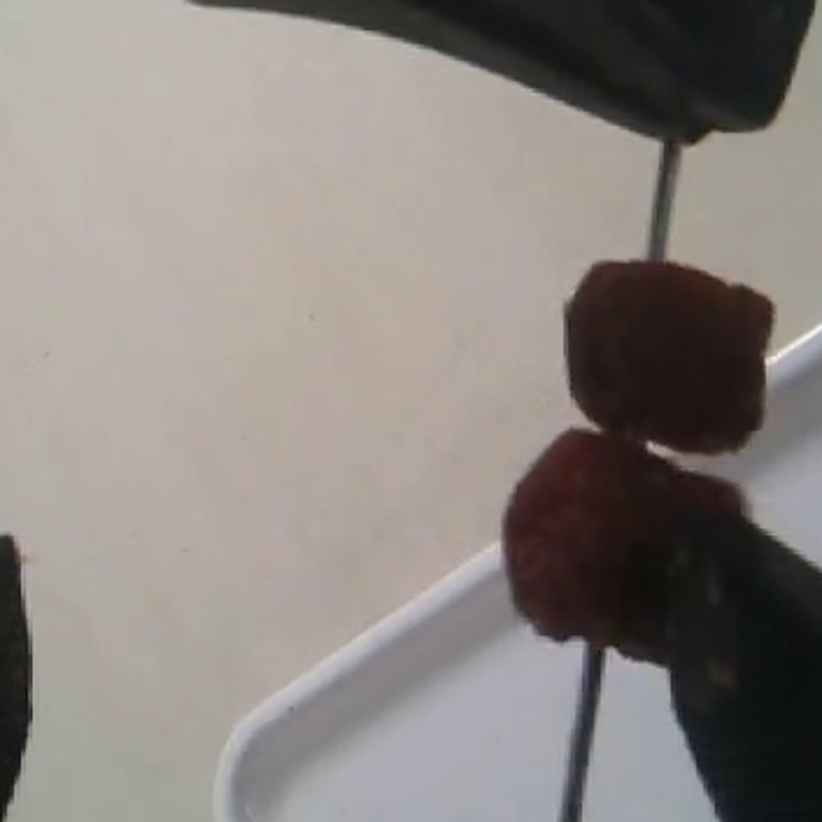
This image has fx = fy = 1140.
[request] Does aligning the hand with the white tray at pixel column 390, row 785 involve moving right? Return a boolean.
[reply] true
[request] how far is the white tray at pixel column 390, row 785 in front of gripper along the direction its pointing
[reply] 15.1 centimeters along the approach axis.
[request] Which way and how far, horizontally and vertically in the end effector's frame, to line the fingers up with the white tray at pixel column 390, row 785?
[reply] Move the gripper 1.6 centimeters right and 16.4 centimeters down.
